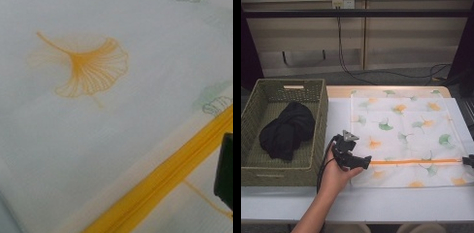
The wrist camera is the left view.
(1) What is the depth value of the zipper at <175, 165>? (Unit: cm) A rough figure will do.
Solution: 15 cm.
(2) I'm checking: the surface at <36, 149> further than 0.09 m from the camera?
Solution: Yes.
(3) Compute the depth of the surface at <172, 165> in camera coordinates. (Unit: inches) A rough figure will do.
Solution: 6 in.
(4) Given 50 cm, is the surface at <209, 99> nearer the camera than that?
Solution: Yes.
